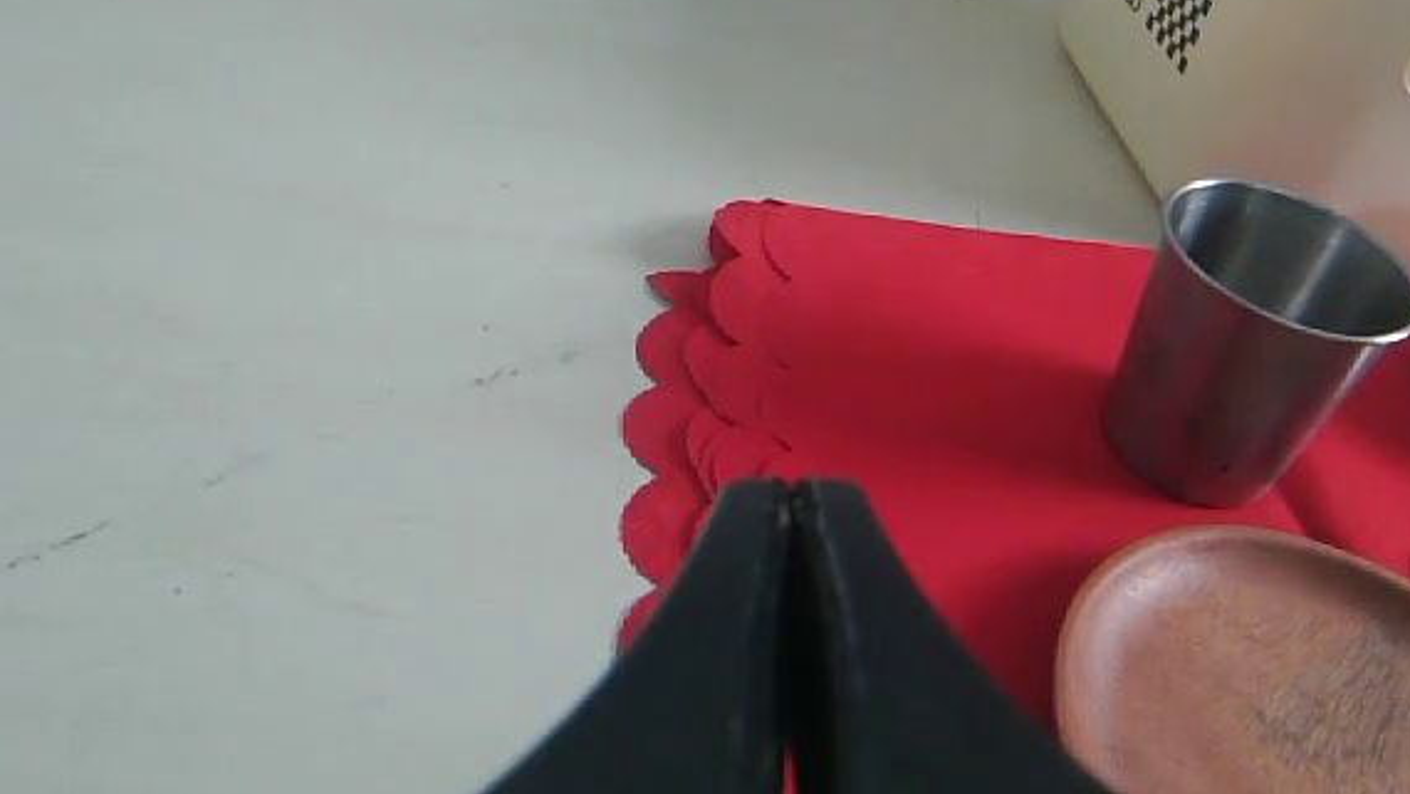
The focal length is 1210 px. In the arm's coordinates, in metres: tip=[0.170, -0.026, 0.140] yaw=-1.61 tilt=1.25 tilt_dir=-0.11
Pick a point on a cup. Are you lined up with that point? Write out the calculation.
Cup: at (1257, 337)
Going straight down, the gripper lands: below the image
Offset right in the image ~ 0.148 m
Offset up in the image ~ 0.166 m
Image right, in the arm's axes = (cos(yaw), sin(yaw)) = (cos(-1.61), sin(-1.61)) = (-0.039, -0.999)
Image up, in the arm's axes = (-sin(yaw), cos(yaw)) = (0.999, -0.039)
Move = offset right * image right + offset up * image up = 0.148 * (-0.039, -0.999) + 0.166 * (0.999, -0.039) = (0.160, -0.154) m
New position = tip + move = (0.170, -0.026) + (0.160, -0.154) = (0.330, -0.180) m
Distance to move = sqrt(0.160**2 + (-0.154)**2) = 0.222 m
Lined up (within 0.02 m)? 0.222 >= 0.02, so no
